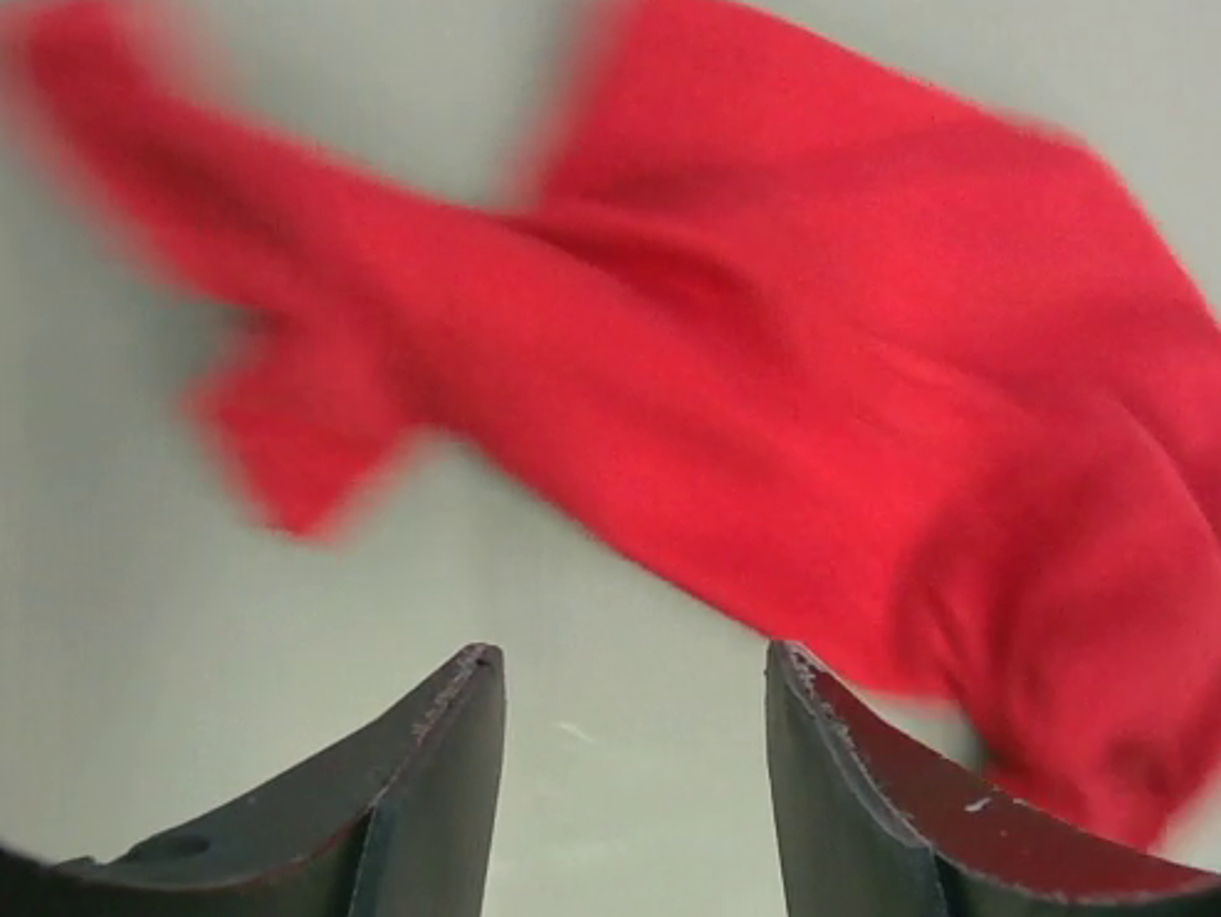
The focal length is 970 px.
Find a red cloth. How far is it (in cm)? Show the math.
Position in the image: (846, 344)
Opposite edges: (583, 521), (770, 18)
Size in the image = √((770 − 583)² + (521 − 18)²) = 537 px
Real size ≈ 18.1 cm
Depth = focal length × real size / size in the image = 970 × 18.1 / 537 = 32.7 cm
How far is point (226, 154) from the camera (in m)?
0.249
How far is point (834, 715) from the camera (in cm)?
11.1
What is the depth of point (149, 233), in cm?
25.6
